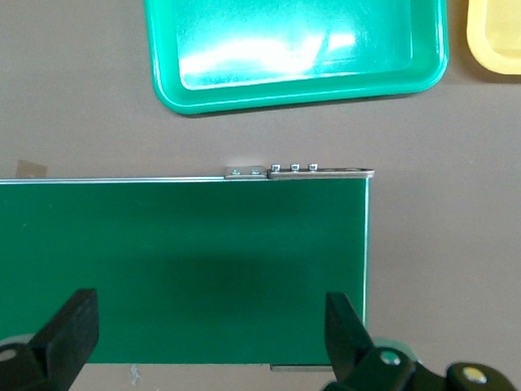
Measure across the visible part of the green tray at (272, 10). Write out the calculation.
Physical size ≈ 25.2 cm
Edges: (146, 16), (445, 4)
Apparent size = √((445 − 146)² + (16 − 4)²) = 299 px
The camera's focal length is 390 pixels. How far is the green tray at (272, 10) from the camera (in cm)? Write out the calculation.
Distance = focal length × physical size / apparent size = 390 × 25.2 / 299 = 32.9 cm
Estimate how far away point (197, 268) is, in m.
0.30
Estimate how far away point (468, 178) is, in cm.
35.8
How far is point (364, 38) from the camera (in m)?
0.35
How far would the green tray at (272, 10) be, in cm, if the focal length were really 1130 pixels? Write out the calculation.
Distance = focal length × physical size / apparent size = 1130 × 25.2 / 299 = 95.2 cm
